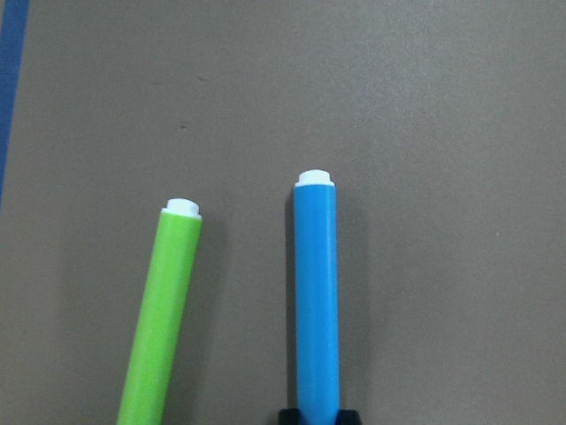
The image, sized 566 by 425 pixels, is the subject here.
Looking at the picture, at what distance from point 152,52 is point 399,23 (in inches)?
4.13

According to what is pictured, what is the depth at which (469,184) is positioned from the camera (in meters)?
0.168

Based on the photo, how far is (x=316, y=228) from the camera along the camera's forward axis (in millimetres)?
149

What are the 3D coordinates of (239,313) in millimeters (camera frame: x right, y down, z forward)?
(-17, 41, 162)

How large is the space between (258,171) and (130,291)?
7.0 cm

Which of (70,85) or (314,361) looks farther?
(70,85)

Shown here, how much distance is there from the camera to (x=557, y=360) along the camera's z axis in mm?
163

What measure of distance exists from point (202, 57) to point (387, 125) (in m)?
0.082

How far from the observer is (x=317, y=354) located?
14.6 centimetres

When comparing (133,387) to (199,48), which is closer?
(133,387)

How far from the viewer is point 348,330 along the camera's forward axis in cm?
16.2

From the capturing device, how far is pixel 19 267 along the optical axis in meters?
0.161

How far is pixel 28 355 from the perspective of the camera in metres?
0.158

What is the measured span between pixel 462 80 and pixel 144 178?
138 millimetres

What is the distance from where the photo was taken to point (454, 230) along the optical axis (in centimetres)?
16.7

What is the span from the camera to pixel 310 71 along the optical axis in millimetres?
171

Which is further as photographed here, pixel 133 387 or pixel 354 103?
pixel 354 103

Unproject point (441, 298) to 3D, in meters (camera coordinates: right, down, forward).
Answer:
(0.064, 0.035, 0.164)

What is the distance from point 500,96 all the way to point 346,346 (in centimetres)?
12.2

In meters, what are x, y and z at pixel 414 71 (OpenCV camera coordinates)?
(0.055, -0.059, 0.172)

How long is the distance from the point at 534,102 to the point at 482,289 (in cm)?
8.2
